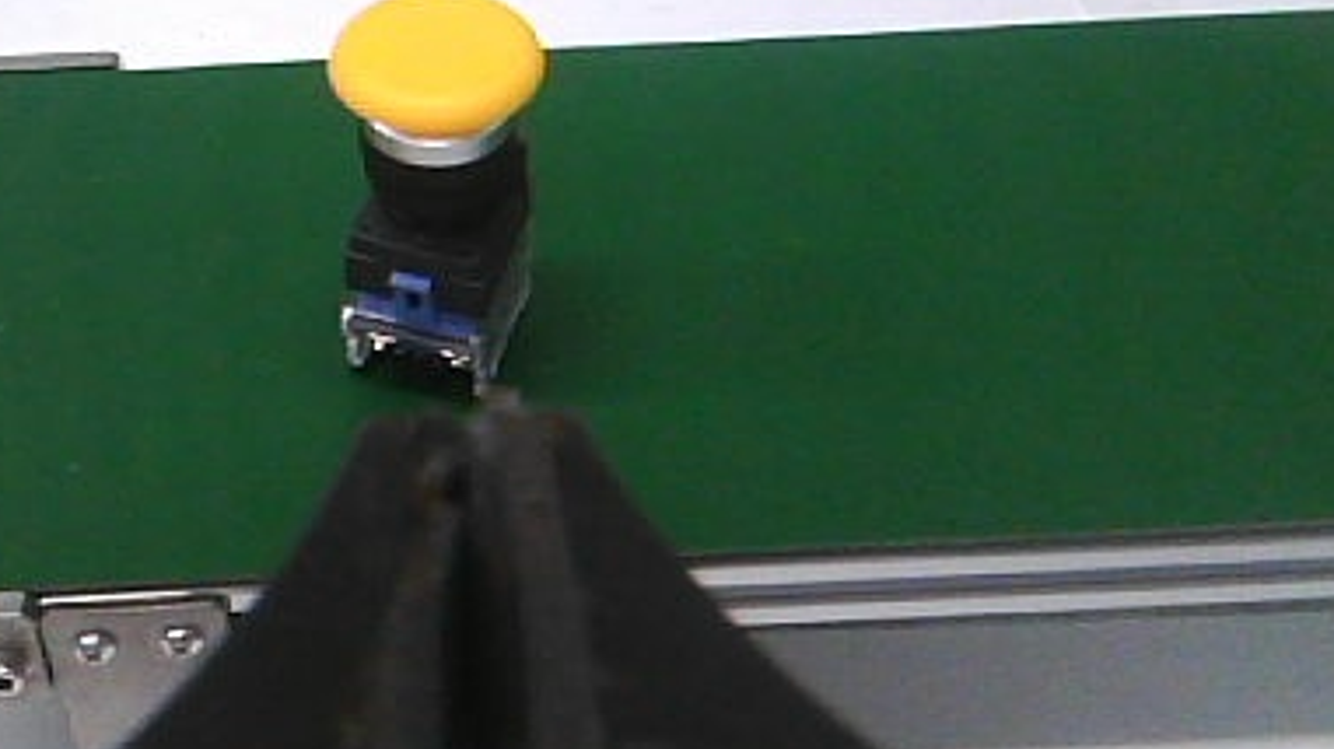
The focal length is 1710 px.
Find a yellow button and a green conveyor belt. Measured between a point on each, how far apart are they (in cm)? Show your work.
Yellow button: pixel (439, 61), depth ≈ 30.0 cm
Green conveyor belt: pixel (1195, 271), depth ≈ 36.0 cm
Gap in the image plane ≈ 16.3 cm
Depth gap = 36.0 − 30.0 = 6.0 cm
Distance = √(gap in the image plane² + depth gap²) = √(16.3² + 6.0²) = 17.4 cm
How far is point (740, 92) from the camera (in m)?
0.407
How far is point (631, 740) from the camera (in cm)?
7.5
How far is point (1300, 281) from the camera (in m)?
0.357
